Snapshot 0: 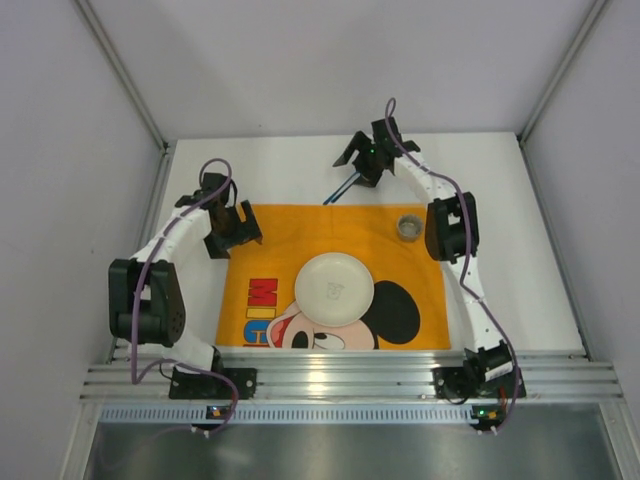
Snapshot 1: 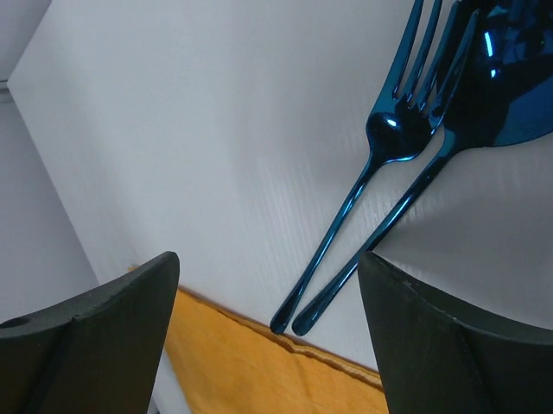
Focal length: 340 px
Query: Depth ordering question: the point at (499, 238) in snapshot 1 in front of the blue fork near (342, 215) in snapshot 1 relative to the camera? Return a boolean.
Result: true
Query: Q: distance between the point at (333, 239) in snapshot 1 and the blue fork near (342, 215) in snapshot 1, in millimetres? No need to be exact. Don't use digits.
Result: sixteen millimetres
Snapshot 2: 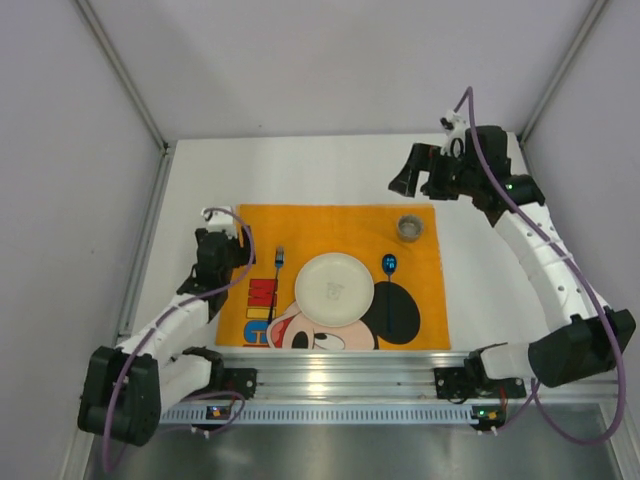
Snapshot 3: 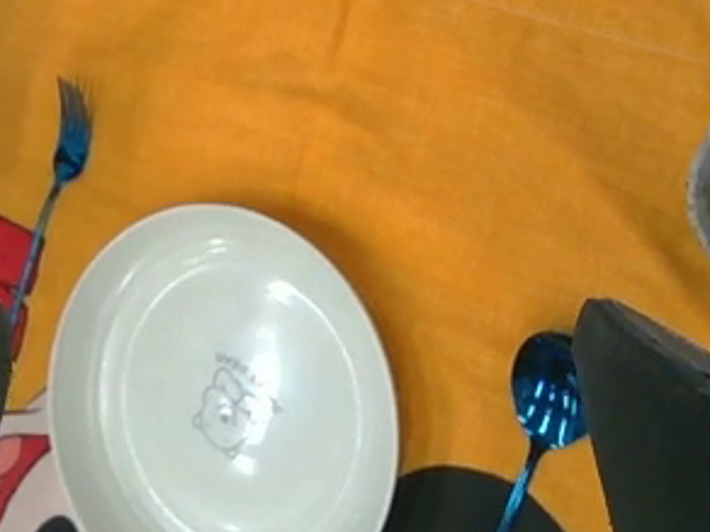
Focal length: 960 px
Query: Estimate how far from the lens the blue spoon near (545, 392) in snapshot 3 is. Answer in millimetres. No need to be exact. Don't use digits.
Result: three hundred eighty-four millimetres
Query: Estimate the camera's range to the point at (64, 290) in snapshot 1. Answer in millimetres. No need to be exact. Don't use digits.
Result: six hundred twenty-nine millimetres
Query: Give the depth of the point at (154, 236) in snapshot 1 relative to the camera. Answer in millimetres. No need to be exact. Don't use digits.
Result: three hundred twenty-six millimetres
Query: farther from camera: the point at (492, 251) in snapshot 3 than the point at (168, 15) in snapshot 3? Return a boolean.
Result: false
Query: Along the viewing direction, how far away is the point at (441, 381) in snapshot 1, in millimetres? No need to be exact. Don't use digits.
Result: seventy-seven millimetres
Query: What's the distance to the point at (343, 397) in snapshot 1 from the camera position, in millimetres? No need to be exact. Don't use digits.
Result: two hundred seven millimetres
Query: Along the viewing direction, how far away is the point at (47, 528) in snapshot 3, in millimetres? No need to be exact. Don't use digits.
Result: five hundred thirty millimetres
